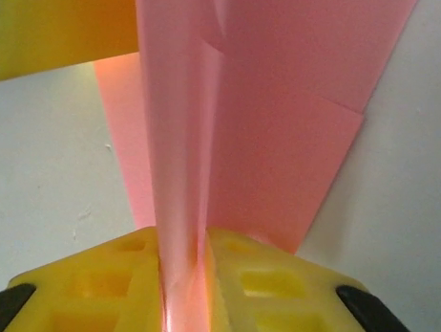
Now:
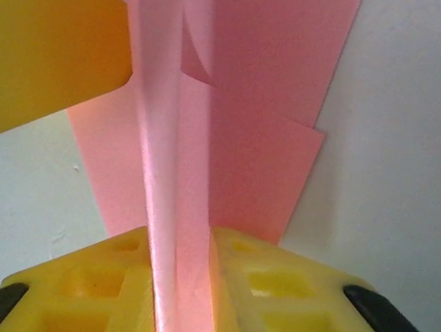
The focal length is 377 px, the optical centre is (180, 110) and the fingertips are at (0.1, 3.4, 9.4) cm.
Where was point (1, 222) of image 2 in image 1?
[28, 193]
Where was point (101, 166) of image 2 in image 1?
[133, 146]
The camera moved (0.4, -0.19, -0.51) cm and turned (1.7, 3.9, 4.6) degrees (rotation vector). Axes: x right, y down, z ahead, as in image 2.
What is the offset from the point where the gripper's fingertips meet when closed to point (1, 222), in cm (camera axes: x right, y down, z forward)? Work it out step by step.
Same point in image 1: (28, 193)
Lens distortion: small
Without the rotation = (28, 193) rotated by (-1.7, -3.9, -4.6) degrees = (4, 221)
Disparity in x = 4 - 1 = 3 px, too small to triangulate
Depth by eye ≈ 14.6 cm
Right of the camera = (x - centre x) * depth / focal length = (1 - 180) * 14.6 / 377 = -6.9 cm
Down from the camera = (y - centre y) * depth / focal length = (222 - 110) * 14.6 / 377 = 4.3 cm
Offset = (right, down, depth) - fingertips = (-6.9, 4.3, 14.6) - (0.1, 3.4, 9.4) = (-7.0, 0.9, 5.2) cm
Would closing now pinch that exact spot? no
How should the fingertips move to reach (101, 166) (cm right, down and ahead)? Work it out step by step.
Same point in image 1: (133, 146)
Lens distortion: small
Without the rotation = (133, 146) rotated by (-1.7, -3.9, -4.6) degrees = (110, 163)
Disparity in x = 110 - 101 = 9 px, too small to triangulate
Depth by eye ≈ 11.7 cm
Right of the camera = (x - centre x) * depth / focal length = (101 - 180) * 11.7 / 377 = -2.5 cm
Down from the camera = (y - centre y) * depth / focal length = (166 - 110) * 11.7 / 377 = 1.7 cm
Offset = (right, down, depth) - fingertips = (-2.5, 1.7, 11.7) - (0.1, 3.4, 9.4) = (-2.6, -1.7, 2.3) cm
Would closing now pinch that exact spot? no
